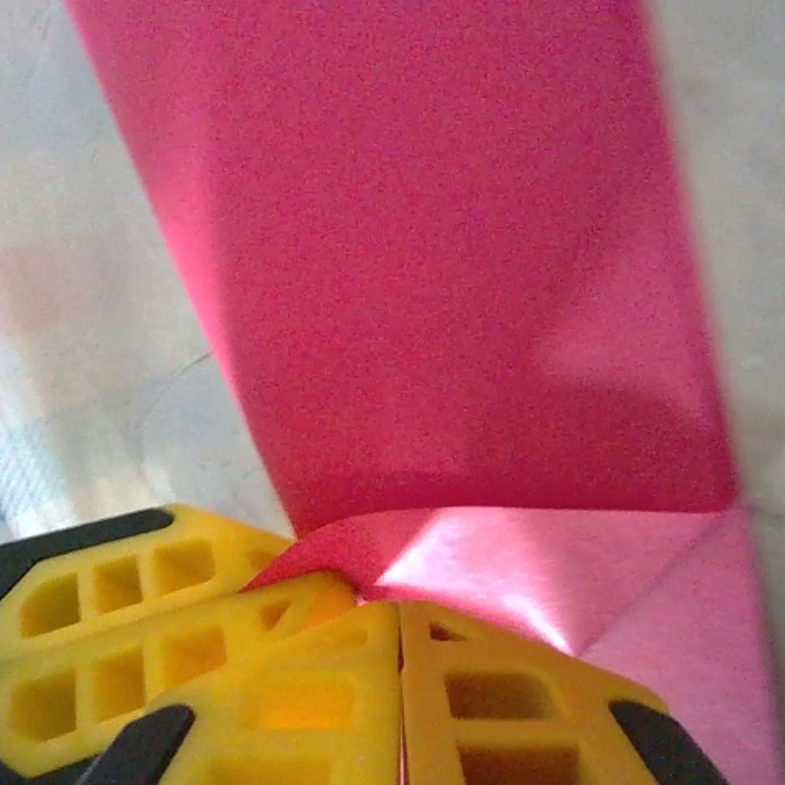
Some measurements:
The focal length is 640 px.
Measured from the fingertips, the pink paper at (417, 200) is 6 centimetres away.
